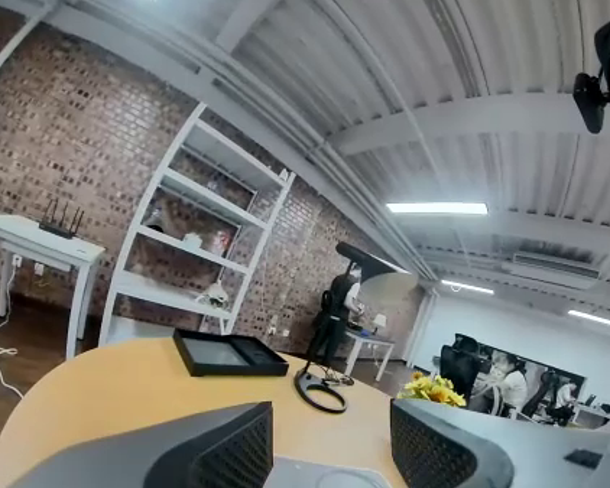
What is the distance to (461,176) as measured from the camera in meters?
2.31

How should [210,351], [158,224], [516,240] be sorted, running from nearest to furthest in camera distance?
[210,351]
[158,224]
[516,240]

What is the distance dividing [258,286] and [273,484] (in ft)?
8.45

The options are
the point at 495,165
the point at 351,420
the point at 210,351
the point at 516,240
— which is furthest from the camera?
the point at 516,240

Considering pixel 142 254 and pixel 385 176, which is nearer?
pixel 142 254

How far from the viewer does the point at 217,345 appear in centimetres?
64.9

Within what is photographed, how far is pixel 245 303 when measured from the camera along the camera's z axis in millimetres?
2543

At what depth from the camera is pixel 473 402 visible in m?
1.26

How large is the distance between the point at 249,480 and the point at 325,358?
112.34 inches

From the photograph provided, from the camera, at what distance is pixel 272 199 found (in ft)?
8.86

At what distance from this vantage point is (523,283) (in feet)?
9.90

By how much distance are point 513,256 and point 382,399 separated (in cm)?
372.0

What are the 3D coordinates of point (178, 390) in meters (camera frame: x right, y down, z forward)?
(-0.265, 0.278, 0.352)

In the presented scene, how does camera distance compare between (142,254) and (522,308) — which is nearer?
(142,254)

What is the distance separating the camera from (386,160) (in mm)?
2755

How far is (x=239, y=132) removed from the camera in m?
2.40

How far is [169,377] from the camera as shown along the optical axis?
1.260 feet

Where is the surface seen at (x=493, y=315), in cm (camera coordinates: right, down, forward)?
(417.9, 143.2, 362.1)

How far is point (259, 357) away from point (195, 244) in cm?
143.7

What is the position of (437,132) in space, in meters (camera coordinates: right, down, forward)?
(1.132, -1.056, 1.706)

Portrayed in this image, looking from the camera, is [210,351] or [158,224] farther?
[158,224]

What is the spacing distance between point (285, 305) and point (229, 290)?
0.82 m

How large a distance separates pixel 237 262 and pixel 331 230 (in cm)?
150.3
